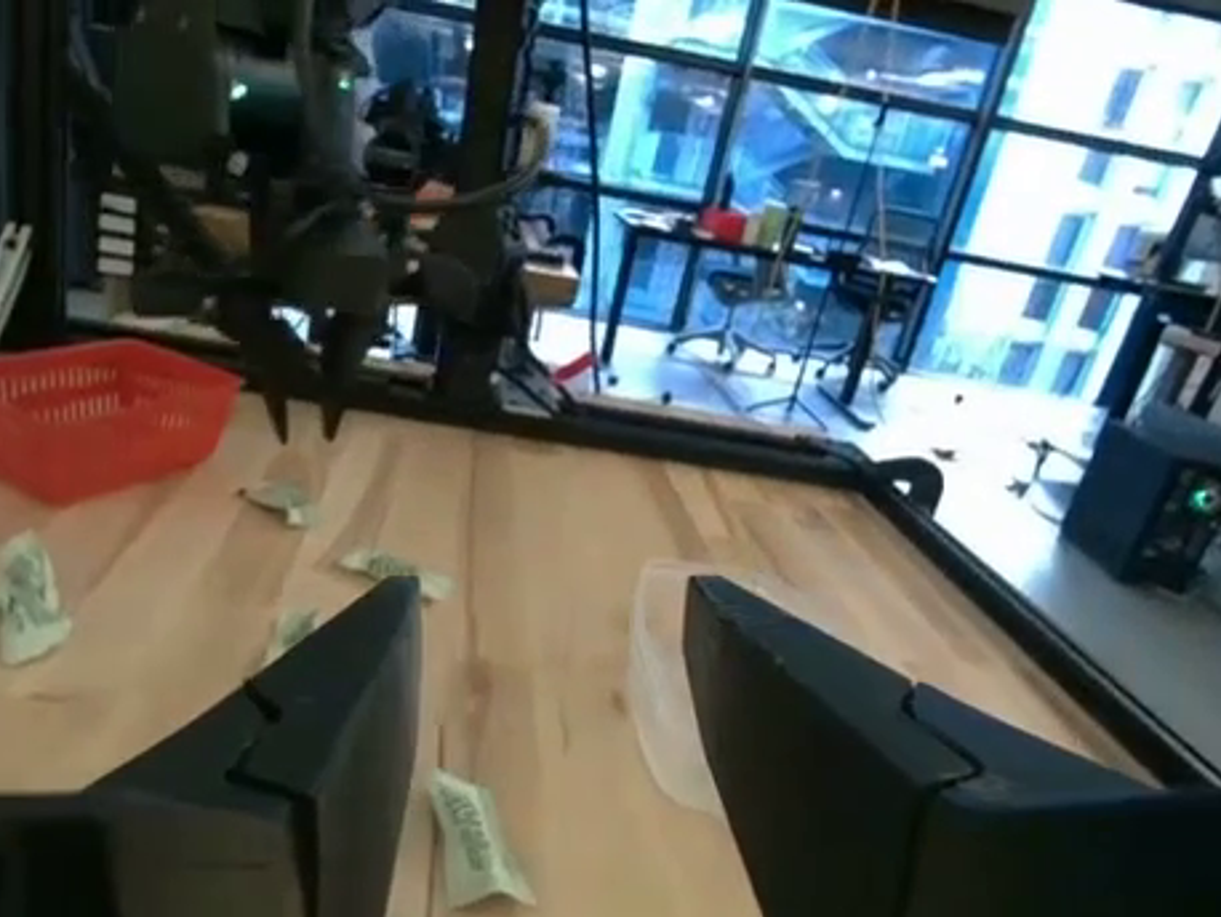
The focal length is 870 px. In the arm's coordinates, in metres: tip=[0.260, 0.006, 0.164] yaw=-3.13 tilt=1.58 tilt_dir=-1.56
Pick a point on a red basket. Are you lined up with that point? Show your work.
Red basket: at (102, 425)
Where the gripper would land if lowered straight down: below the image
Gap right in the image ≈ -0.215 m
Gap up in the image ≈ 0.367 m
Image right, in the arm's axes = (cos(yaw), sin(yaw)) = (cos(-3.13), sin(-3.13)) = (-1.000, -0.012)
Image up, in the arm's axes = (-sin(yaw), cos(yaw)) = (0.012, -1.000)
Move = gap right × image right + gap up × image up = -0.215 × (-1.000, -0.012) + 0.367 × (0.012, -1.000) = (0.219, -0.364) m
Target = tip + move = (0.260, 0.006) + (0.219, -0.364) = (0.479, -0.358) m
Length of the move = √(0.219² + (-0.364)²) = 0.425 m
Lined up (within 0.02 m)? 0.425 ≥ 0.02, so no
